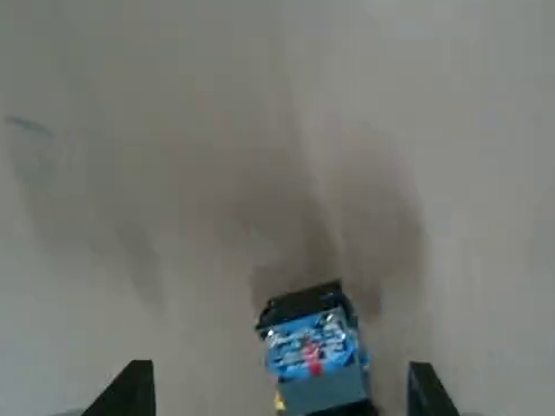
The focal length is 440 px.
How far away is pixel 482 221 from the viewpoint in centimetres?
16.4

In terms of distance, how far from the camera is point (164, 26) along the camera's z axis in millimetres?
167

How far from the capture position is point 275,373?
0.164 metres

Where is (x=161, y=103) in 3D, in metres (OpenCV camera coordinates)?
(-0.044, -0.040, 0.173)

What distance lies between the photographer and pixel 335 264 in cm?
17.6

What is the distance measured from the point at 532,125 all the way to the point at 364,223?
71 mm

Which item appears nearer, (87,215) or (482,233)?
(482,233)

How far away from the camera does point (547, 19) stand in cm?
14.8

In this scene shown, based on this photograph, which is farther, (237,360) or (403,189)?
(237,360)

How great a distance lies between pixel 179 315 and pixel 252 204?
0.192 ft

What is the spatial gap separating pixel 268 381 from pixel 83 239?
0.099 metres

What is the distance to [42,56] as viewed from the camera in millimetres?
175

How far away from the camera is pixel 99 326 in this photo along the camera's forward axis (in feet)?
0.643

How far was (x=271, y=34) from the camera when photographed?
0.531ft

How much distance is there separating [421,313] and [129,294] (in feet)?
0.401

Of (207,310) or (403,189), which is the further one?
(207,310)

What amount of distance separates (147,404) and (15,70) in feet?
0.443

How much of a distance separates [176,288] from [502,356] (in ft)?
0.453

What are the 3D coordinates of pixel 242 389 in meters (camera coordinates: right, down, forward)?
(-0.015, 0.080, 0.193)

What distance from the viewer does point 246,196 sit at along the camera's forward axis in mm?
175

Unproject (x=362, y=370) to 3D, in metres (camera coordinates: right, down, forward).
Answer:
(0.033, 0.063, 0.165)
